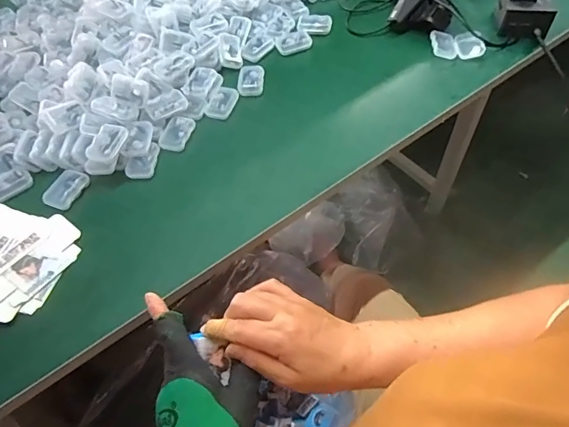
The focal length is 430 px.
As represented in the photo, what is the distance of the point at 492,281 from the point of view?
123.8 cm

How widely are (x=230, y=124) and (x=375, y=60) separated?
258 millimetres

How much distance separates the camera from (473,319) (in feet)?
1.35

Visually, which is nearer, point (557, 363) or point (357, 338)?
point (557, 363)

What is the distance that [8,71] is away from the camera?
659 mm

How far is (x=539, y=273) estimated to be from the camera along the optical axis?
4.027 feet

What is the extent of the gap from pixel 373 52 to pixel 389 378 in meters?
0.50

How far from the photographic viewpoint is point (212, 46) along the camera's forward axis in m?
0.64

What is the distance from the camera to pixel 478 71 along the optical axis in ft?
2.09

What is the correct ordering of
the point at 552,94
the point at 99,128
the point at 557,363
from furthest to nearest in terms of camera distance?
1. the point at 552,94
2. the point at 99,128
3. the point at 557,363

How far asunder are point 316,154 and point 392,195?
735 millimetres

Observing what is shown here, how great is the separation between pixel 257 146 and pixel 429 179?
0.83 meters

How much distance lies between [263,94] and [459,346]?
42.8 cm

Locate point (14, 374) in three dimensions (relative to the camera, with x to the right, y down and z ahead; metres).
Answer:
(-0.279, 0.166, 0.438)

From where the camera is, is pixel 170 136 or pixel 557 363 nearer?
pixel 557 363

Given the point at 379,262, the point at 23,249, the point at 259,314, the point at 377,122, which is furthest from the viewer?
the point at 379,262

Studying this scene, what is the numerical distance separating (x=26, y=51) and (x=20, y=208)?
0.991 feet

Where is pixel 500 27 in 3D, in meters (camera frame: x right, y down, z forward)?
(0.330, -0.284, 0.662)

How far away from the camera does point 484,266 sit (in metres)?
1.25

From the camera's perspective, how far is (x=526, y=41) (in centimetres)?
65.6

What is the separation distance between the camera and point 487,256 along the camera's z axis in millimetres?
1268

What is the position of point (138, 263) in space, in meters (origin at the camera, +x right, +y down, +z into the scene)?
(-0.191, 0.066, 0.561)
